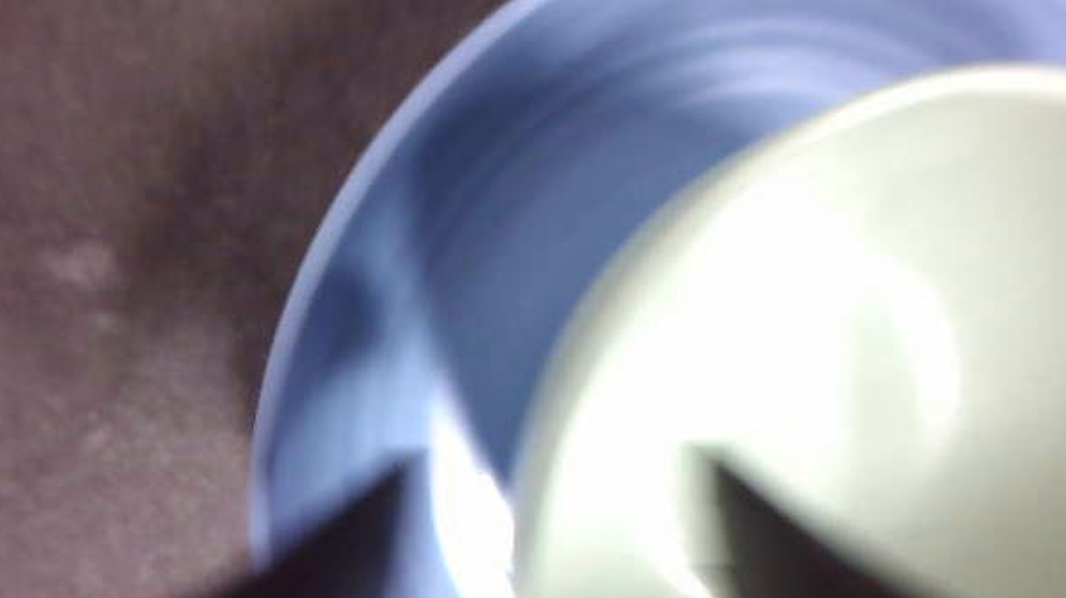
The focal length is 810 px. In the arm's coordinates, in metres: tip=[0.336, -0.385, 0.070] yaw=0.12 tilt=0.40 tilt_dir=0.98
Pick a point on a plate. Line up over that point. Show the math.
Plate: at (441, 200)
Spot straight below the gripper: (518, 415)
Error right in the image ≈ -0.016 m
Error up in the image ≈ 0.041 m
Image right, in the arm's axes = (cos(yaw), sin(yaw)) = (cos(0.12), sin(0.12)) = (0.993, 0.120)
Image up, in the arm's axes = (-sin(yaw), cos(yaw)) = (-0.120, 0.993)
Move = error right · image right + error up · image up = -0.016 · (0.993, 0.120) + 0.041 · (-0.120, 0.993) = (-0.021, 0.039) m
New position = tip + move = (0.336, -0.385) + (-0.021, 0.039) = (0.315, -0.346) m
Length of the move = √((-0.021)² + 0.039²) = 0.044 m
Lined up already (within 0.02 m)? 0.044 ≥ 0.02, so no
